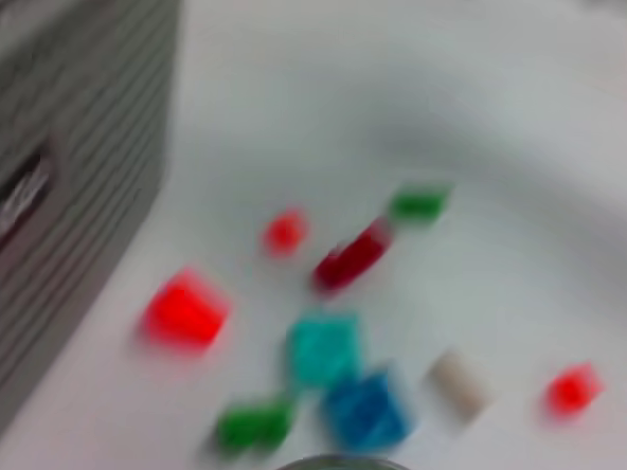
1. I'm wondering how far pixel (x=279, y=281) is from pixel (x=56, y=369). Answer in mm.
131
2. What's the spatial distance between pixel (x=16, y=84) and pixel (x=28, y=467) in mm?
169
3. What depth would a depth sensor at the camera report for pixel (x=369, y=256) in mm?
384
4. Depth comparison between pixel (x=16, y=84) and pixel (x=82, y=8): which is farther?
pixel (x=82, y=8)
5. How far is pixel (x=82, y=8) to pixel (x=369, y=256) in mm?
218
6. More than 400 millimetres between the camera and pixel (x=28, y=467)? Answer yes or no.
No
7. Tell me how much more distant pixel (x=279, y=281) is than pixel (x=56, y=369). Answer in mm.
75
